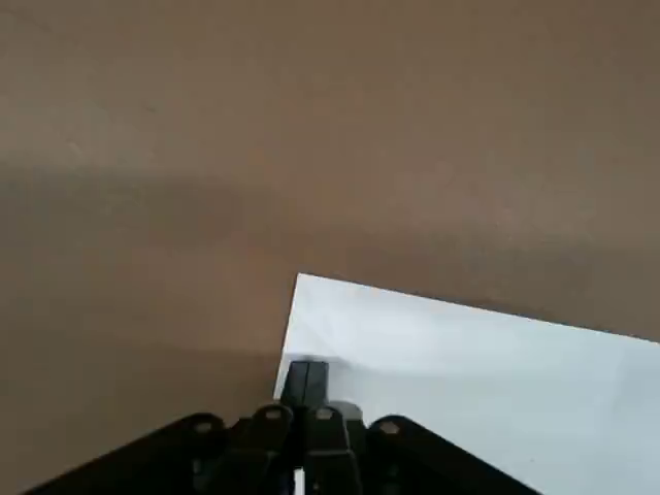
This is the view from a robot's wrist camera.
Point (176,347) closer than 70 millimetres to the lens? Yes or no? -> No.
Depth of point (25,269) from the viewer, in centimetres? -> 14.9 centimetres.
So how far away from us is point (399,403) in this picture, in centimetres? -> 16.6 centimetres.
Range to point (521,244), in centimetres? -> 16.4 centimetres.
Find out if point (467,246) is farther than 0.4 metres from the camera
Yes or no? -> No.
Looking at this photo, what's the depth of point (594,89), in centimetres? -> 16.1 centimetres.
